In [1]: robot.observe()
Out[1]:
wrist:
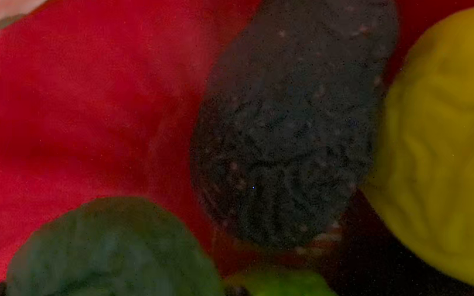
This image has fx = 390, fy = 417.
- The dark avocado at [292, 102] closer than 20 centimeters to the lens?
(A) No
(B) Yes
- (B) Yes
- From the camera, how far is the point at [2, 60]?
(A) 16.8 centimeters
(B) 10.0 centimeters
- (B) 10.0 centimeters
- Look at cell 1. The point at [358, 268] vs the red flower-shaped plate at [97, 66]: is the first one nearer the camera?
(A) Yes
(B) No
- (B) No
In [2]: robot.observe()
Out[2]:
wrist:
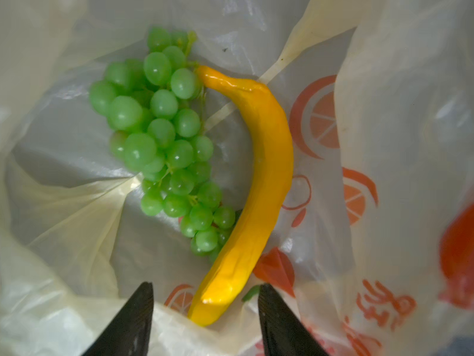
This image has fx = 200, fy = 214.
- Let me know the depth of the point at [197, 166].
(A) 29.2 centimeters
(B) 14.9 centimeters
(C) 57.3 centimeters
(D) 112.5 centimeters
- (B) 14.9 centimeters
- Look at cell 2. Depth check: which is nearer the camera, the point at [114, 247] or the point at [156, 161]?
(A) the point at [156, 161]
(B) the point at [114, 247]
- (A) the point at [156, 161]
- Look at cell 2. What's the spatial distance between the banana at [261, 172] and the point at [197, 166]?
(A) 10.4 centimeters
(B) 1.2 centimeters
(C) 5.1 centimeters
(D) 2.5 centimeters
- (C) 5.1 centimeters
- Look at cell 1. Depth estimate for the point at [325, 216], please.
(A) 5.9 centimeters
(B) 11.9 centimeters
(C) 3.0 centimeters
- (B) 11.9 centimeters
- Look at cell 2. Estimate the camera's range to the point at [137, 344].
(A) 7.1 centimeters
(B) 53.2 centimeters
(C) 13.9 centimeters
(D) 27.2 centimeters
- (A) 7.1 centimeters
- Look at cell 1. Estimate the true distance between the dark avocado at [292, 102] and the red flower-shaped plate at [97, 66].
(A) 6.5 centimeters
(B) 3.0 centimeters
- (A) 6.5 centimeters
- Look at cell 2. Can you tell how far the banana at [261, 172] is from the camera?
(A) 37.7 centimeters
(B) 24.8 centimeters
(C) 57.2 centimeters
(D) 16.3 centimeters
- (D) 16.3 centimeters
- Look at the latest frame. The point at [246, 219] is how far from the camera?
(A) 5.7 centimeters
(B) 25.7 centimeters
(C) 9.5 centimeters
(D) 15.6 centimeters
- (D) 15.6 centimeters
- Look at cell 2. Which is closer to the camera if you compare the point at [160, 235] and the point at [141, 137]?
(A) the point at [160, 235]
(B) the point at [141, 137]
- (B) the point at [141, 137]
